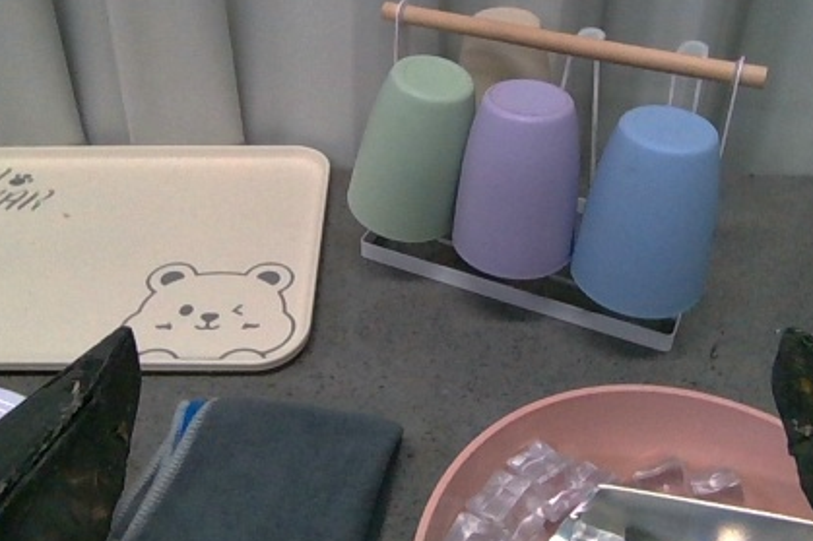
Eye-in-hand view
If every pixel's y were replaced by height minus y, which side would the cup rack at (555, 295) land on, left or right?
A. left
B. right
-> B. right
Of left or right, which half of the picture contains the part of the cup rack at (555, 295)?
A. right
B. left
-> A. right
